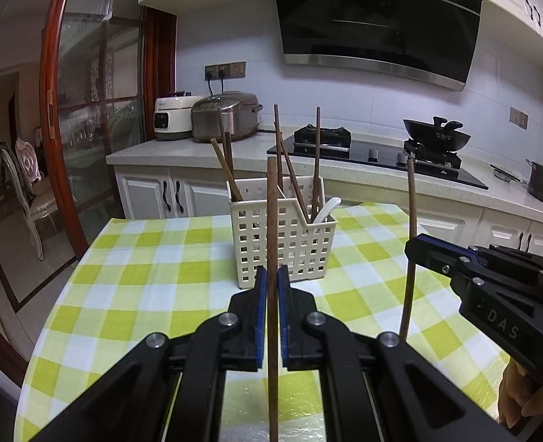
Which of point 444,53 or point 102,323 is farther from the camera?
point 444,53

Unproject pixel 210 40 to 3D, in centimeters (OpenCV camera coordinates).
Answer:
(-35.6, -104.2, 104.4)

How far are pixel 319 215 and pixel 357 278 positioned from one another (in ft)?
0.44

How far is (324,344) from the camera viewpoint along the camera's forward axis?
68 millimetres

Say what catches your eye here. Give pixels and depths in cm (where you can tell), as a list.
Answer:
- cream perforated utensil basket (285, 239): 31.9 cm
- green-and-white checked cloth (140, 281): 34.9 cm
- wok (438, 136): 64.0 cm
- kitchen counter (182, 151): 81.3 cm
- red-framed glass door (56, 117)
- white spoon (325, 209): 34.2 cm

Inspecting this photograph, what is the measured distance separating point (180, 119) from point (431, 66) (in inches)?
48.03

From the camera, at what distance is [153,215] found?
3.170 feet

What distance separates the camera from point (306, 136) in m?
0.83

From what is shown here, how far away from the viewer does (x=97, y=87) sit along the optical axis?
81.9cm

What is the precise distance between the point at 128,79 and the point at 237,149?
94.1 cm

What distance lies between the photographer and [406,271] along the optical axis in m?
0.38

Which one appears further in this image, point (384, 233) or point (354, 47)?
point (354, 47)

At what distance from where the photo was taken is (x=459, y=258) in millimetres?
105

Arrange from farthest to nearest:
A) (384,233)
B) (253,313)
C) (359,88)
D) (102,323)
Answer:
1. (359,88)
2. (384,233)
3. (102,323)
4. (253,313)

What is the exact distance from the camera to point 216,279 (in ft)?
1.22

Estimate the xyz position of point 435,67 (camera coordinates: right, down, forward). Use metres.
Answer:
(0.747, -0.691, 0.702)

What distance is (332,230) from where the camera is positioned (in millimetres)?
328

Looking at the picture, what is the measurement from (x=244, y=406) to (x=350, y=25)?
1.19m
